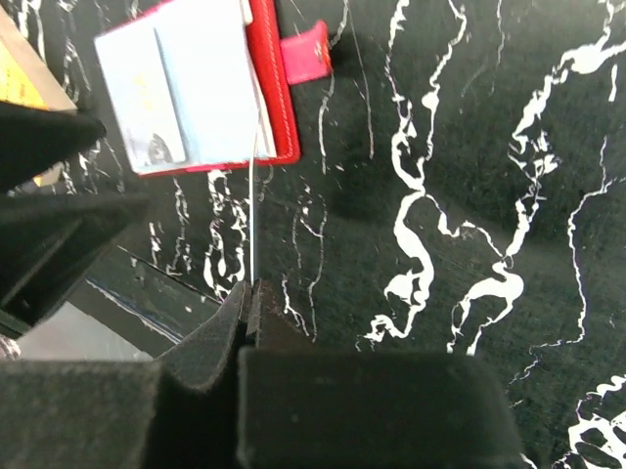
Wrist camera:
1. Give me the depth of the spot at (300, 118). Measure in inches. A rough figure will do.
Estimated at 9 in.
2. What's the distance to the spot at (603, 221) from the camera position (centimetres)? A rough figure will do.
It's roughly 17 cm from the lens.
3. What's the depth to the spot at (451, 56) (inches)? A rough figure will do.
Maybe 7 in.
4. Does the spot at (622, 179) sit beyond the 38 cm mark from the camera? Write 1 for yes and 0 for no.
0
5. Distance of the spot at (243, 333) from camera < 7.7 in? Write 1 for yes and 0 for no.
1
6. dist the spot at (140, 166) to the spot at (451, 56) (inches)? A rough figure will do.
~9 in
